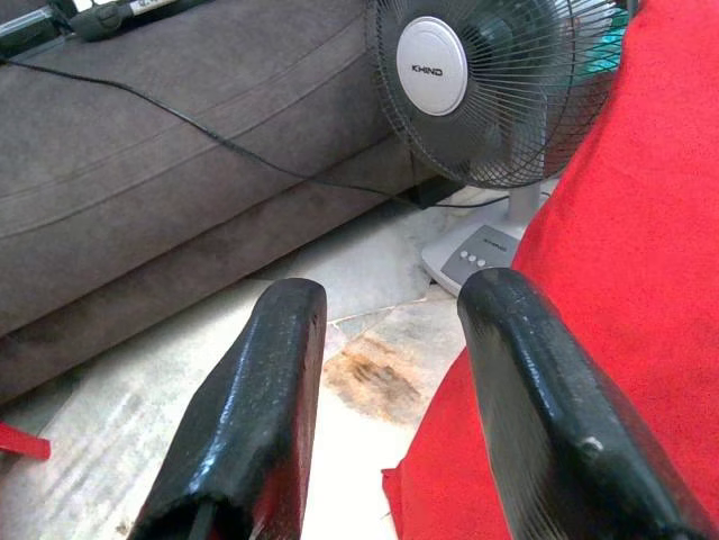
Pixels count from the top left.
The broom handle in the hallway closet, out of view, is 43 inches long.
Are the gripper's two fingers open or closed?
Open

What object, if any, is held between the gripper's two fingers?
Nothing is held between the fingers.

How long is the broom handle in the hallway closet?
43 inches

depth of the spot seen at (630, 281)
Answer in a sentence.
Seen from the camera, the spot seen at (630, 281) lies at a depth of 27.4 centimetres.

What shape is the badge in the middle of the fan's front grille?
The badge is round.

